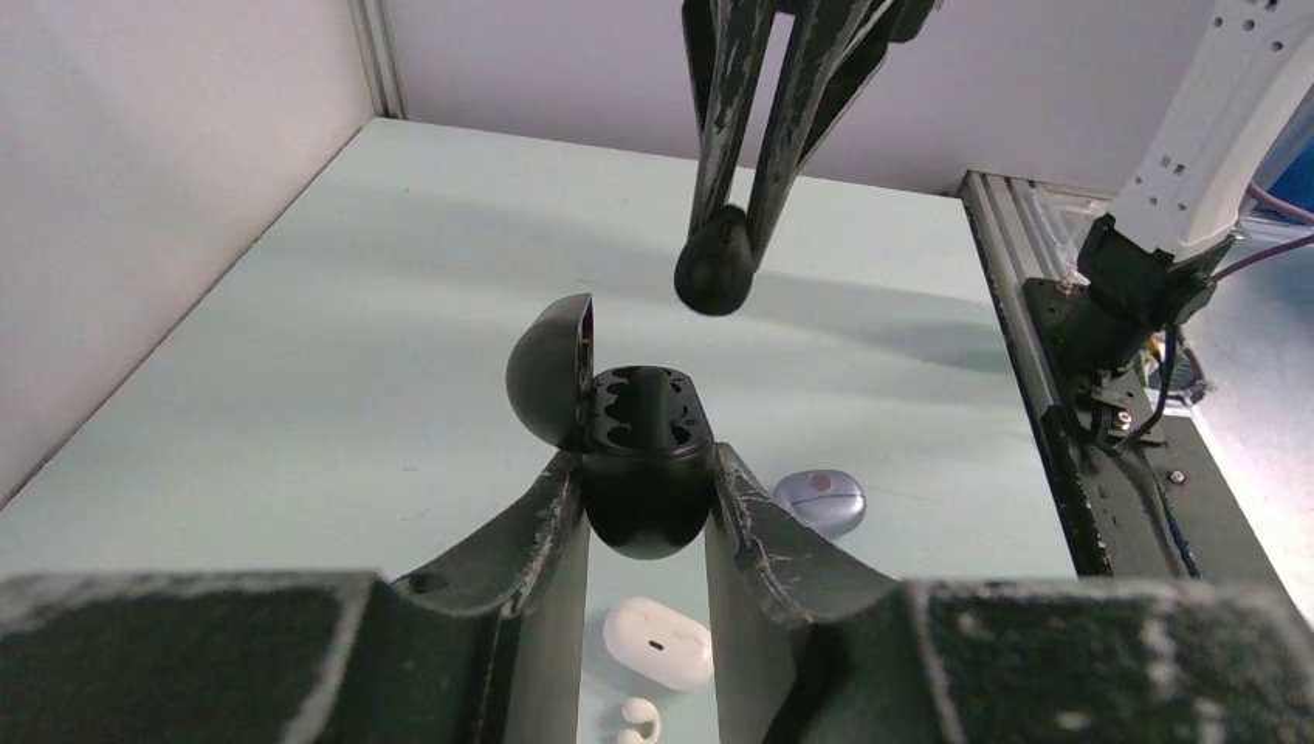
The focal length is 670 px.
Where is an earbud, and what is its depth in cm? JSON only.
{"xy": [715, 276], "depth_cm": 13.5}
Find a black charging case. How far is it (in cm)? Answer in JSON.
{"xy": [642, 459], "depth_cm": 11.2}
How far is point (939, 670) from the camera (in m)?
0.032
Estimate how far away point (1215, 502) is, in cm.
49.4
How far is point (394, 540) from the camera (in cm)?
42.9
